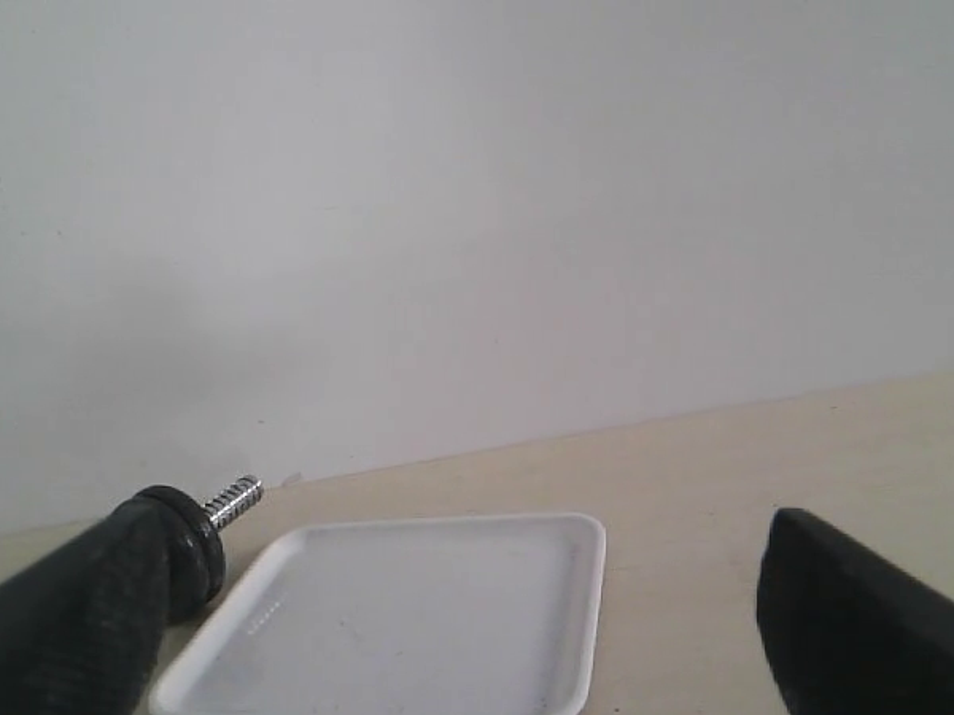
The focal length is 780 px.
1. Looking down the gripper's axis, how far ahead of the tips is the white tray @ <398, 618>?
31.3 centimetres
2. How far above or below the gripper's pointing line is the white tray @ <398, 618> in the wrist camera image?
26.9 centimetres down
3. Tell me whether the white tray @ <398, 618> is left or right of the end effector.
left
